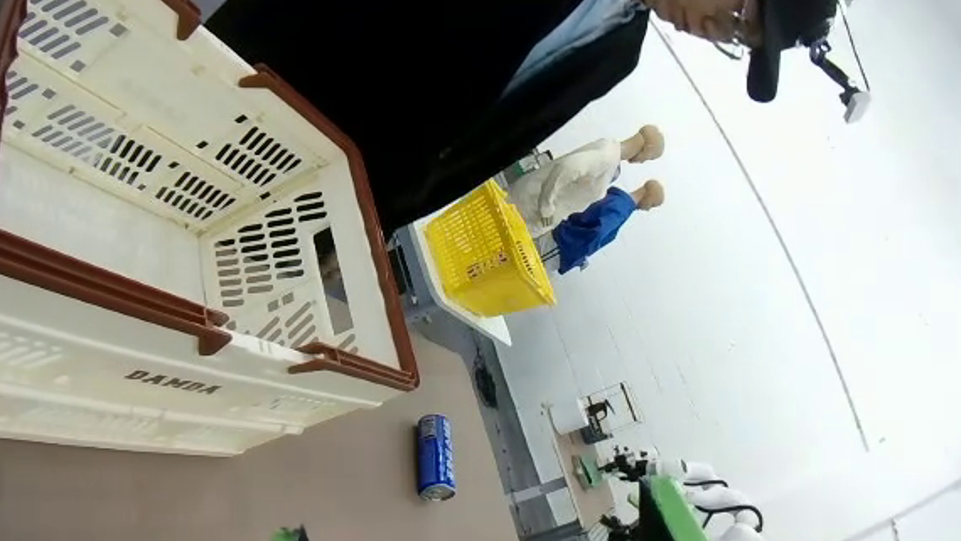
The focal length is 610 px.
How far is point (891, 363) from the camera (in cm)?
349.7
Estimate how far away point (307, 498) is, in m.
0.63
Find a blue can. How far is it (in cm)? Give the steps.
Location: (435, 430)
Edge pixels: (432, 415), (437, 499)
Apparent size = √((437 - 432)² + (499 - 415)²) = 84 px
Physical size ≈ 13.3 cm
Distance = focal length × physical size / apparent size = 610 × 13.3 / 84 = 96.6 cm
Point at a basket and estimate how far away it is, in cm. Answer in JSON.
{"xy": [128, 201], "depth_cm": 52.7}
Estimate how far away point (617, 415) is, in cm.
308.2
